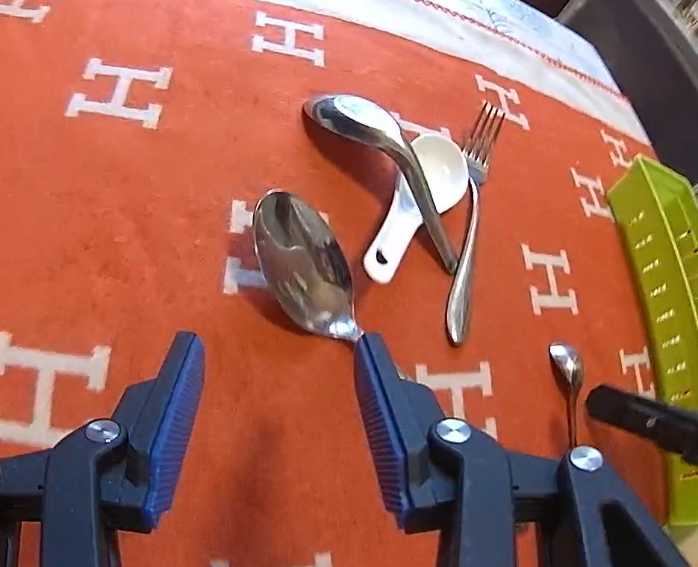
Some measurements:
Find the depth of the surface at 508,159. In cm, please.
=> Approximately 29.5 cm
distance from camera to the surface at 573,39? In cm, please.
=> Approximately 50.2 cm
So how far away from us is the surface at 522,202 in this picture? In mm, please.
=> Approximately 283 mm
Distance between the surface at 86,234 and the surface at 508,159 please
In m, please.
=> Approximately 0.262 m
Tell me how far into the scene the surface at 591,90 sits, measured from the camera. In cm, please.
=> Approximately 43.0 cm
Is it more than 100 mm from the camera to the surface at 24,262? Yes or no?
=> Yes
